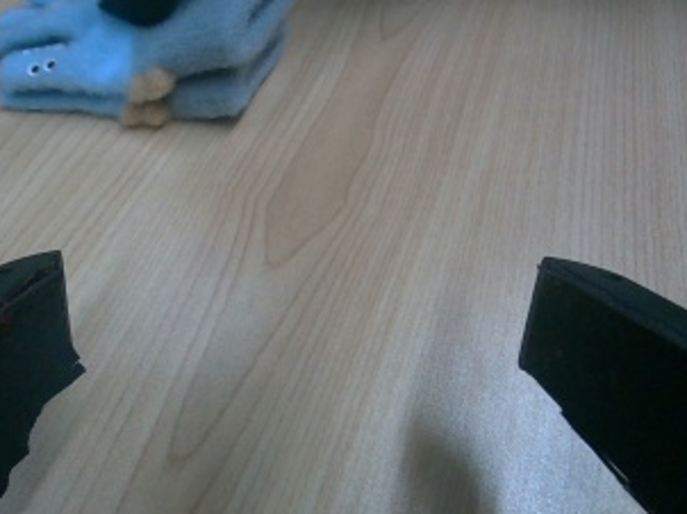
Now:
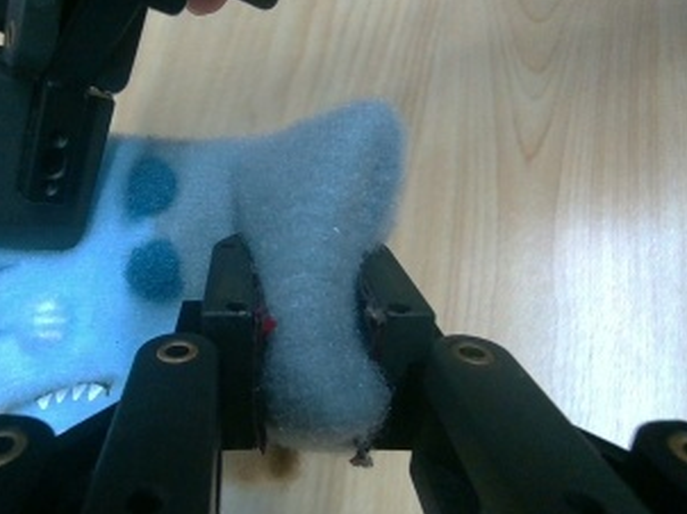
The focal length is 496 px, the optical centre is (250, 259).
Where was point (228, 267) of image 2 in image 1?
moved
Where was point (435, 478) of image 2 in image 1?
on the gripper
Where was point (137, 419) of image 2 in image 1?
on the gripper
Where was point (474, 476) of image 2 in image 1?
on the gripper
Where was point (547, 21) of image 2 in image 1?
out of view
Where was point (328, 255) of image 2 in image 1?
moved
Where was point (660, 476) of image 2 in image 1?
on the gripper
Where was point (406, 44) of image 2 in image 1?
out of view
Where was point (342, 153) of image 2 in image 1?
moved
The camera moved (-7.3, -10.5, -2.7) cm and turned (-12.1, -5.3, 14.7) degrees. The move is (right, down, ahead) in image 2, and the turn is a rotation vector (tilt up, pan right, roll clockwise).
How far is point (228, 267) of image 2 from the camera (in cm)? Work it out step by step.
Same point in image 1: it moved, so can't triangulate
Depth by eye ≈ 8.4 cm
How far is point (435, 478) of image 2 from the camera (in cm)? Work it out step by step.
Same point in image 1: it moves with the camera, so can't triangulate
Depth by eye ≈ 6.7 cm
